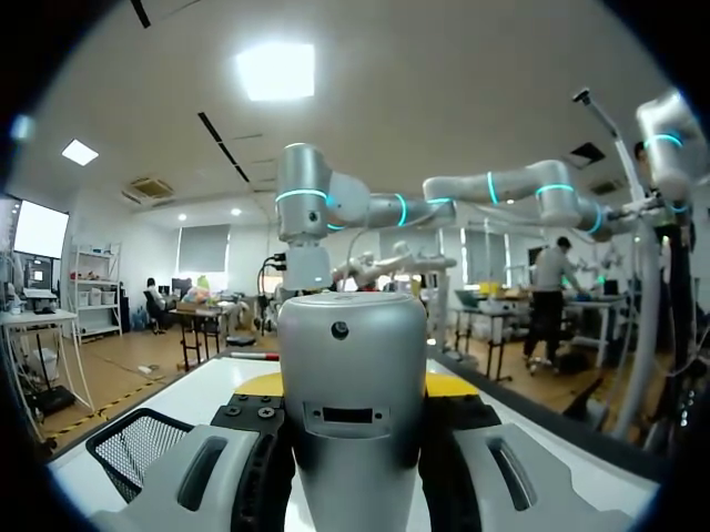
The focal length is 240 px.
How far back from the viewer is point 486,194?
2.003ft

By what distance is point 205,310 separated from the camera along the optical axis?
1705 millimetres

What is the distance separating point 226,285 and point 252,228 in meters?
1.335

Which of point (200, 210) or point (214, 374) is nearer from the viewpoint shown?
point (214, 374)

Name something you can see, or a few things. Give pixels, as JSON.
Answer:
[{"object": "probe", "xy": [353, 388]}]

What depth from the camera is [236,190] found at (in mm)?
3510

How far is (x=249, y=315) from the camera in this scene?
133.02 inches

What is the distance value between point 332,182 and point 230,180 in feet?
11.660

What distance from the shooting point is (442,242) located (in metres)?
5.304

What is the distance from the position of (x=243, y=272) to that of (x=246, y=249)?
1.571 ft

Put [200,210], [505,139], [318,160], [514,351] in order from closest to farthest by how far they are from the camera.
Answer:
[318,160], [505,139], [514,351], [200,210]

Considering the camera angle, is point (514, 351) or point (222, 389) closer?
point (222, 389)

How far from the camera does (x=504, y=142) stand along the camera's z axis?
2107mm

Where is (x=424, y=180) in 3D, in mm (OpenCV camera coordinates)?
(1014, -1488, 3421)

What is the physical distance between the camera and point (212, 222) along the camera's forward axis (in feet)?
14.358

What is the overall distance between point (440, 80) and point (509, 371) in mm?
2965

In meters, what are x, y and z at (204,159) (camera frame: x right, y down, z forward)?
(-2.057, -1.522, 2.333)

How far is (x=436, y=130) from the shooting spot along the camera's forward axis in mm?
2149
